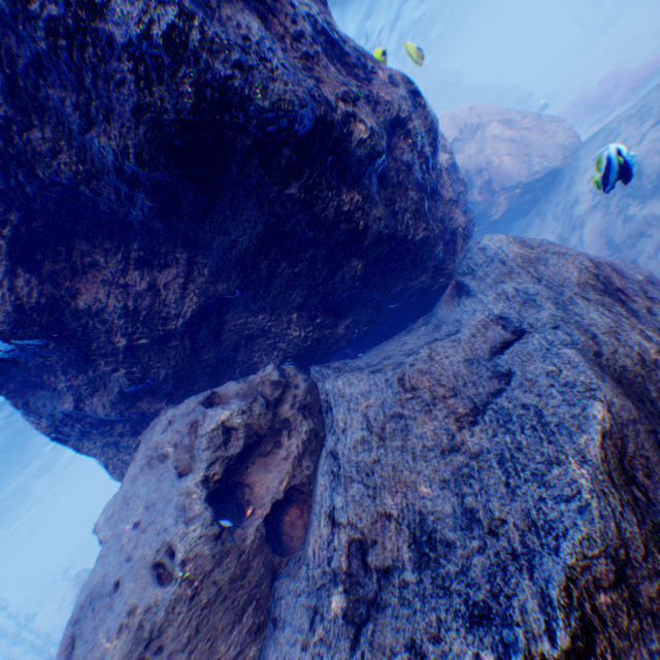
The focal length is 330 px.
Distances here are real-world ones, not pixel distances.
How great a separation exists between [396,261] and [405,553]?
130 inches

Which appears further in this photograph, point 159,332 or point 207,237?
point 159,332

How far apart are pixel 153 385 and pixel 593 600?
4.43 meters

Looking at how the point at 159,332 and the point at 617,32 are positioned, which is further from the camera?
the point at 617,32

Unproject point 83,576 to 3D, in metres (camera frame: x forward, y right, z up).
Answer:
(15.27, -11.43, -11.43)

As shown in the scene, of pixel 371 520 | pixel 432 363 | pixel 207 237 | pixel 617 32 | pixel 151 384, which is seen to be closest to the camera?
pixel 371 520

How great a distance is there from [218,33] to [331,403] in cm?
351

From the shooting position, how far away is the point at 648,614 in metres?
1.74

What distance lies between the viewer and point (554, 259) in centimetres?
399

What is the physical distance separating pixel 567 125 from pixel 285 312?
513 inches

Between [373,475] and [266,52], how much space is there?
3.55 metres

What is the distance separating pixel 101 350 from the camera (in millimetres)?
3666

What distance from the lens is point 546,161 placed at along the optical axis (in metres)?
10.6

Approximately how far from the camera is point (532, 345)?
3.03 metres

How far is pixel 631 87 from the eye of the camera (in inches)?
599

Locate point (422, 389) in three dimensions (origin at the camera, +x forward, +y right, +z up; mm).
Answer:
(3500, 979, -629)

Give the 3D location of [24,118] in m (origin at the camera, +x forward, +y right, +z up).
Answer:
(2.41, -2.23, 1.55)

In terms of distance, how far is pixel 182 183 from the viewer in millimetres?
2793

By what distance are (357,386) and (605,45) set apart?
4164 centimetres

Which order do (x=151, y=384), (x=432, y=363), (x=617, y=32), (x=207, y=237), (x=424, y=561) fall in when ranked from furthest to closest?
(x=617, y=32), (x=151, y=384), (x=432, y=363), (x=207, y=237), (x=424, y=561)

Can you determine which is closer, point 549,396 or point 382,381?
point 549,396

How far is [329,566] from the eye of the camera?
9.36 ft

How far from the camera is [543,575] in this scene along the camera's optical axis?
1.74 m
